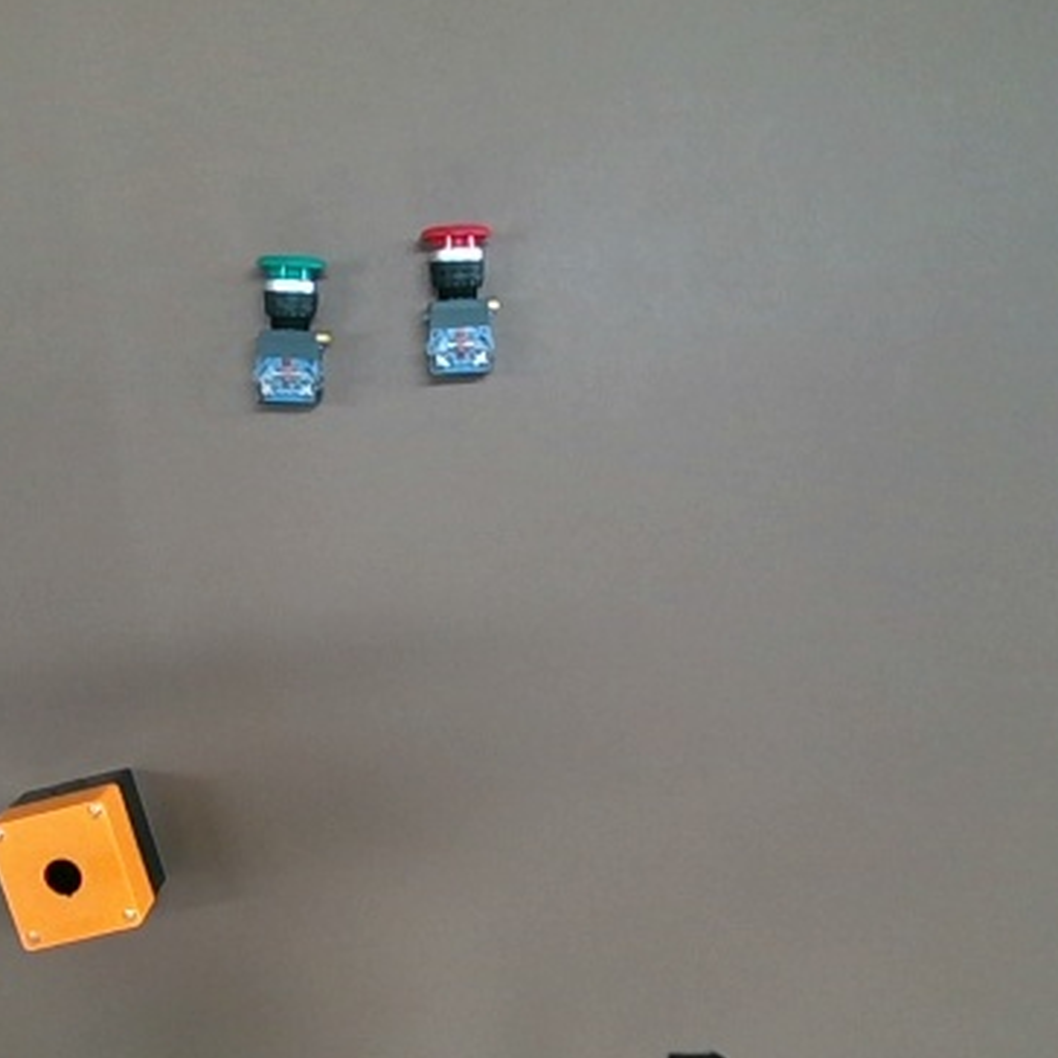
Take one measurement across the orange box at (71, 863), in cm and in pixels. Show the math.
Actual size ≈ 8.7 cm
Opposite edges: (0, 884), (151, 840)
Apparent size = sqrt((151 - 0)^2 + (884 - 840)^2) = 157 px
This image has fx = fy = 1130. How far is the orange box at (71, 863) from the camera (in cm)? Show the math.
Distance = focal length * actual size / apparent size = 1130 * 8.7 / 157 = 62.6 cm
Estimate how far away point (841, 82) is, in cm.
60.2
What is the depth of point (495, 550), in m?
0.658
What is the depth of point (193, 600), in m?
0.667
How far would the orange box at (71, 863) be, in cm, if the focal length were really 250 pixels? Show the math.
Distance = focal length * actual size / apparent size = 250 * 8.7 / 157 = 13.9 cm
